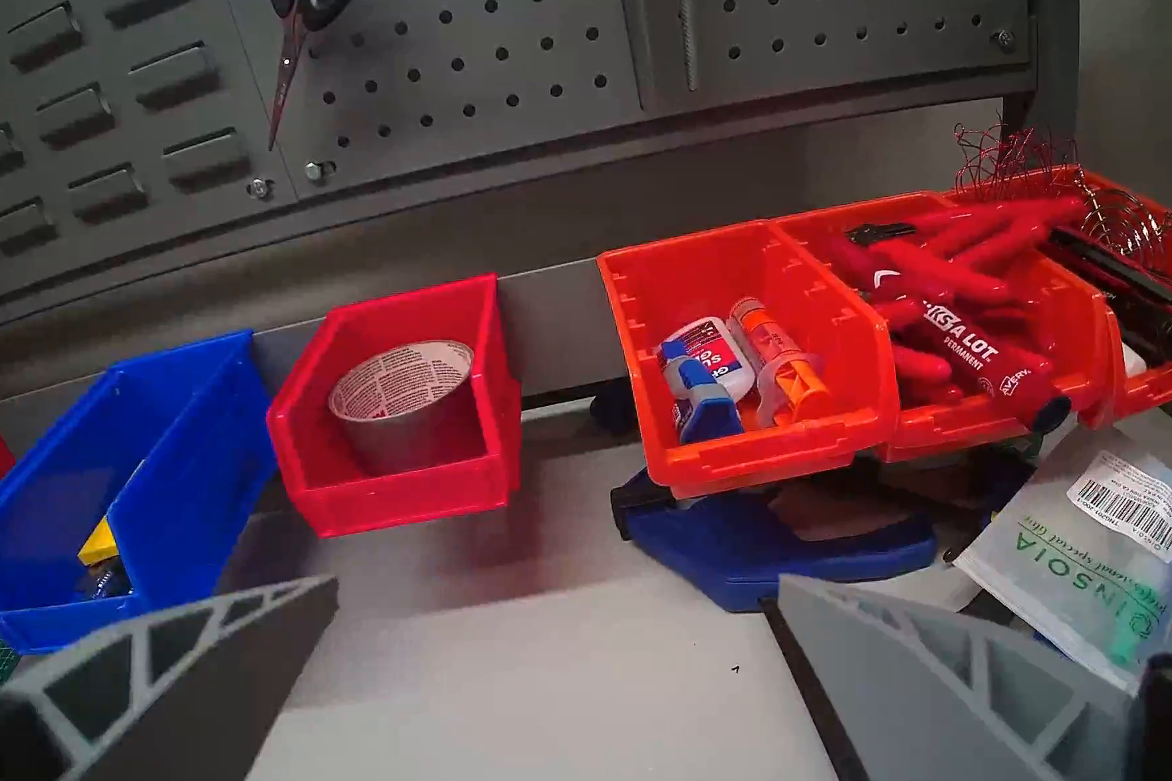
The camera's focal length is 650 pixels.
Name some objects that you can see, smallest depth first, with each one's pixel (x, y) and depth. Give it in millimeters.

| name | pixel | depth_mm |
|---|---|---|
| red plastic bin | [1078, 318] | 248 |
| red marker | [974, 357] | 257 |
| red plastic bin | [322, 475] | 312 |
| white glue bottle | [709, 339] | 361 |
| red plastic bin | [653, 290] | 378 |

